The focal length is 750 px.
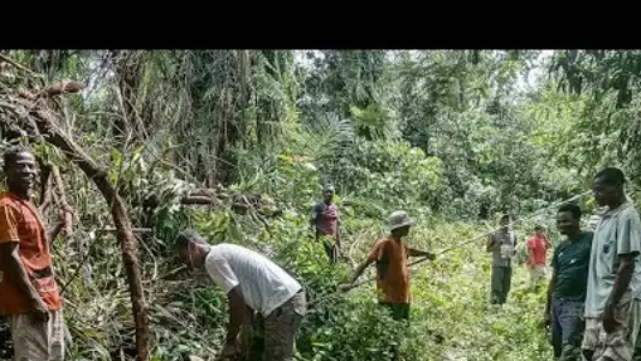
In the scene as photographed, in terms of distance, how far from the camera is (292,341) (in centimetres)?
483

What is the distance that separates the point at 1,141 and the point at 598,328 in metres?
4.23

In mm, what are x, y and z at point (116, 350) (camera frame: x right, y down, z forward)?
(-1419, 1182, 5168)

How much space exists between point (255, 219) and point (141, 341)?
285 cm

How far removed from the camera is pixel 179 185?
6.70m

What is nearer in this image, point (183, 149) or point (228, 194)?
point (228, 194)

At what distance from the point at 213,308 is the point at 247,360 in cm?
131

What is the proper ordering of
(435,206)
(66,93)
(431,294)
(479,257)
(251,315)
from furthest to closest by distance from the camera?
(435,206), (479,257), (431,294), (66,93), (251,315)

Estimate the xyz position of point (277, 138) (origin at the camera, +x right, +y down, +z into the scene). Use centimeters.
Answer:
(-62, -61, 1092)

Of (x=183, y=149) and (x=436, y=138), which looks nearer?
(x=183, y=149)

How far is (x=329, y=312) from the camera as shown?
6894 millimetres

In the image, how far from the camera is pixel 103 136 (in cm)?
712

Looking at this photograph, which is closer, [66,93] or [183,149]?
[66,93]

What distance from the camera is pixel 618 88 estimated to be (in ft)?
19.0

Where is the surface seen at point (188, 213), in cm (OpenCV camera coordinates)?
(-120, 30, 678)

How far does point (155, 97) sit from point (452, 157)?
12245 mm

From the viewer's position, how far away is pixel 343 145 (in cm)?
1451

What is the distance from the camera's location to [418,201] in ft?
54.7

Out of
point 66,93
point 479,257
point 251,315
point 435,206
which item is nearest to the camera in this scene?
point 251,315

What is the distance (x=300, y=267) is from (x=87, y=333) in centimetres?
258

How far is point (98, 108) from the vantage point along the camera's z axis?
741cm

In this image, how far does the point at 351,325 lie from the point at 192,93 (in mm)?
4592

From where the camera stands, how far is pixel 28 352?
13.4 ft
